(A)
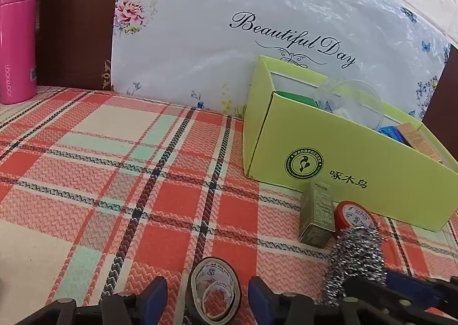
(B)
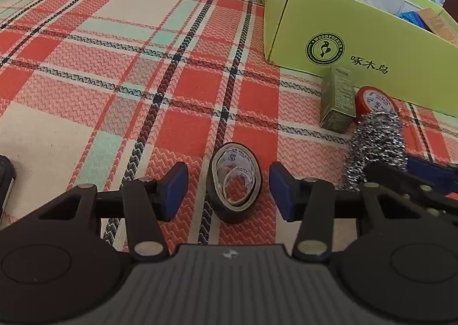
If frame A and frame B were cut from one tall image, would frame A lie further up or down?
up
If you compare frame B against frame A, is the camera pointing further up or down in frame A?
up
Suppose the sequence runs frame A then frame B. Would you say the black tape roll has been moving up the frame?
yes
